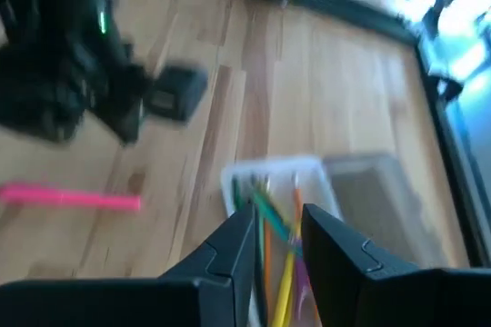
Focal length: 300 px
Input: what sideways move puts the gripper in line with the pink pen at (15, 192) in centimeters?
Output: left by 23.9 centimeters
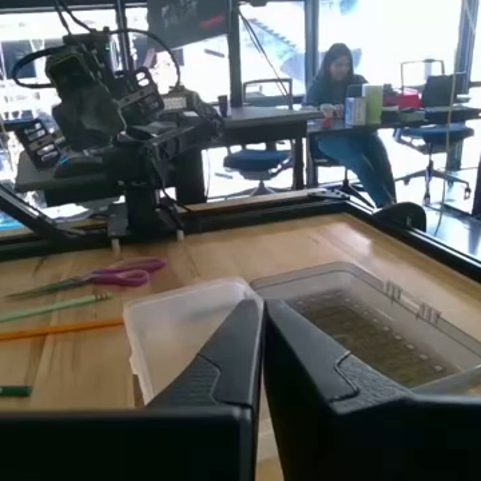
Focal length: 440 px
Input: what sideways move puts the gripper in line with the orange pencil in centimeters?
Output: left by 21.4 centimeters
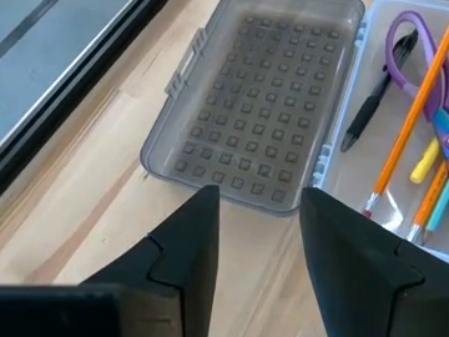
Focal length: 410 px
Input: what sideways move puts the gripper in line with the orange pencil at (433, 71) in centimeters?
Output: right by 14.3 centimeters
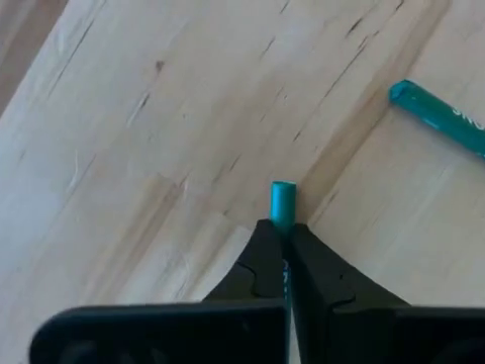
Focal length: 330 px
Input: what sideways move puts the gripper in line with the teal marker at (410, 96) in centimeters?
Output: right by 2.9 centimeters
